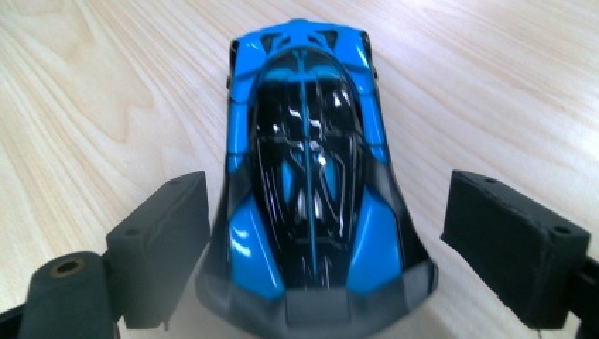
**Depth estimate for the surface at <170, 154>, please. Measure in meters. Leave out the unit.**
0.148

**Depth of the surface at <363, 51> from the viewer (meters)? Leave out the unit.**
0.130

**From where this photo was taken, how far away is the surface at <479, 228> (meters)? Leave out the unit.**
0.079

